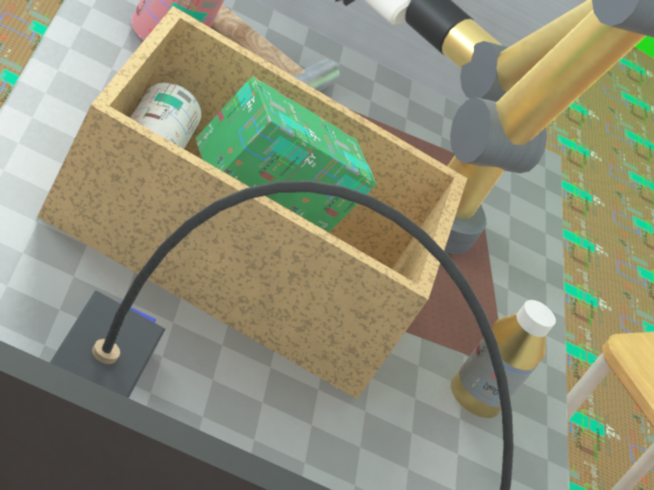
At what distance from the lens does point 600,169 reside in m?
3.919

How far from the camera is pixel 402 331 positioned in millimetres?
1196

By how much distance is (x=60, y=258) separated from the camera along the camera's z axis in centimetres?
119.7

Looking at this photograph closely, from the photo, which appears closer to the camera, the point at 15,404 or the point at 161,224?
the point at 15,404

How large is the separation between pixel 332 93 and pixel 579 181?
7.590 feet

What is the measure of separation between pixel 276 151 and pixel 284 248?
7.9cm

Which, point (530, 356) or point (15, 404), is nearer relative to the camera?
point (15, 404)

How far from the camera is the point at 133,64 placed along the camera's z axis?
4.014 ft

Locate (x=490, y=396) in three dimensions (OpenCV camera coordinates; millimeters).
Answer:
(139, 129, 1286)

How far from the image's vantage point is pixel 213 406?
3.790 ft

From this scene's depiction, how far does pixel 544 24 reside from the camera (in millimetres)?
1845

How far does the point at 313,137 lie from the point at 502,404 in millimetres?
327

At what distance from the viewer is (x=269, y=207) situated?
1166mm

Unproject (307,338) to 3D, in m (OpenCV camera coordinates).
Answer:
(-0.016, 0.076, 1.221)

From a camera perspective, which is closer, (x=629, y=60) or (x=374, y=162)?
(x=374, y=162)

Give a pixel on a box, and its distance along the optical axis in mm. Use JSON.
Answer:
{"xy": [285, 151], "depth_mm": 1200}

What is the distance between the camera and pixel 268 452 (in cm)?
114.6

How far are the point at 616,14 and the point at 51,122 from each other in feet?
1.620
